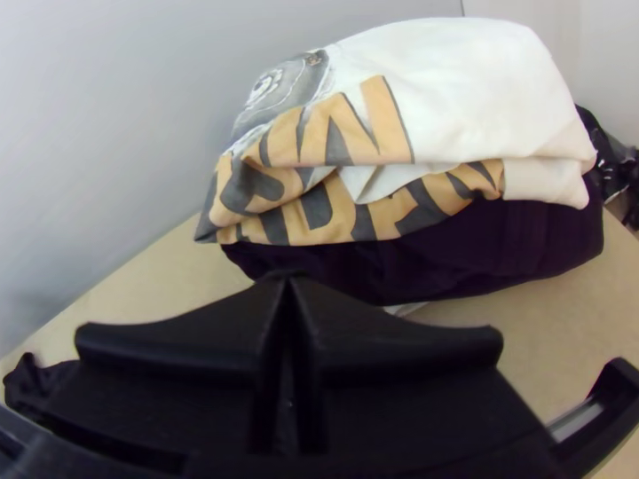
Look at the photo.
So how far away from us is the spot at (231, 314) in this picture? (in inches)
2.4 in.
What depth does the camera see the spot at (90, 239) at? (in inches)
It's 17.9 in away.
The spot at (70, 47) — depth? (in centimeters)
The spot at (70, 47) sits about 24.5 cm away.
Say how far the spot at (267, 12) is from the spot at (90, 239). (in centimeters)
About 50.8 cm apart.
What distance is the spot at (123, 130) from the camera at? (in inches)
Its depth is about 14.6 in.
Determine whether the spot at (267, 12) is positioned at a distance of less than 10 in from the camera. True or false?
false
